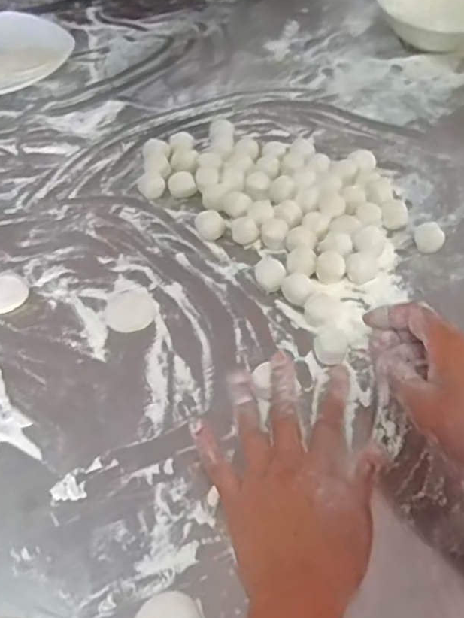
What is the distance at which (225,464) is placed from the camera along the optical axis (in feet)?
1.31

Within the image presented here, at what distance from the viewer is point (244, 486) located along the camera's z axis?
385mm

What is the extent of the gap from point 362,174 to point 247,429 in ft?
0.99

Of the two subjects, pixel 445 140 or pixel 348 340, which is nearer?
pixel 348 340

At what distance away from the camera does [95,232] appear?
0.58m

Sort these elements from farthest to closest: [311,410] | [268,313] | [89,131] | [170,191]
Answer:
[89,131] → [170,191] → [268,313] → [311,410]

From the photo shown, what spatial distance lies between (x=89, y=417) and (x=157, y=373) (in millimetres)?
61

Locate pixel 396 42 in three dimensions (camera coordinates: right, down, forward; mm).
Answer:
(212, -344, 753)

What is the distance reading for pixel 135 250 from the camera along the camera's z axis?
21.92 inches

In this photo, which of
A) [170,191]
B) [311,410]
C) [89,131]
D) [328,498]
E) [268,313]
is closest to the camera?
[328,498]

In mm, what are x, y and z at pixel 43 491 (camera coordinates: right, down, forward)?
(-130, 126, 421)

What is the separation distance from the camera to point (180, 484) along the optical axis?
420mm

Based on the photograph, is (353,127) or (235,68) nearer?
(353,127)

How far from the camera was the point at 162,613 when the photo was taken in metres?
0.36

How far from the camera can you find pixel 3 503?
41.7 centimetres

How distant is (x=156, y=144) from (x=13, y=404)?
0.29 meters

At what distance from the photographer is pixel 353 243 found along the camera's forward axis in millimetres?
529

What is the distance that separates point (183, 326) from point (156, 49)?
43.6 cm

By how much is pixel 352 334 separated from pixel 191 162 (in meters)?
0.25

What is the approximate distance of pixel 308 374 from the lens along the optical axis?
1.535 ft

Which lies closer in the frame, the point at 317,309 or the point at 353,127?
the point at 317,309

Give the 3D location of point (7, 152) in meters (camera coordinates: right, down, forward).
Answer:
(-0.243, -0.169, 0.652)

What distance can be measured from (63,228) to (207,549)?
33.5 cm
